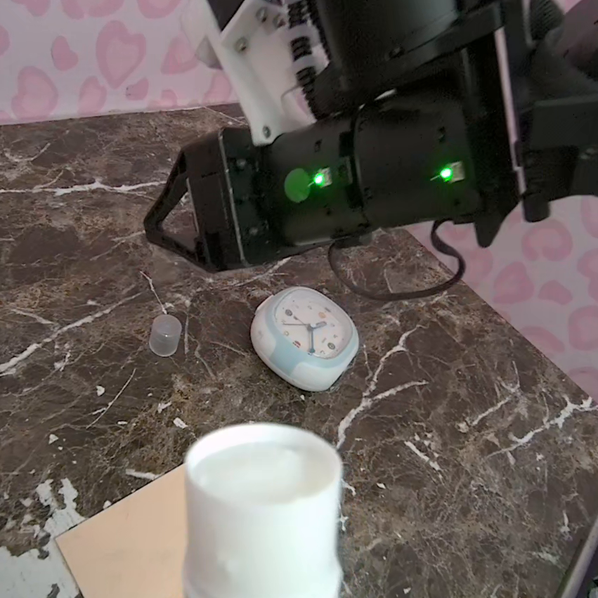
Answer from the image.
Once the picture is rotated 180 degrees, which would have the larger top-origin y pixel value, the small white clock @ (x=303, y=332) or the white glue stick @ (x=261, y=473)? the small white clock
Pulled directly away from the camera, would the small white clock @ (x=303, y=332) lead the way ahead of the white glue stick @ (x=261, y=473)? yes
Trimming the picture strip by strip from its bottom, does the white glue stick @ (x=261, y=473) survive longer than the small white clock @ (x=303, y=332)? no
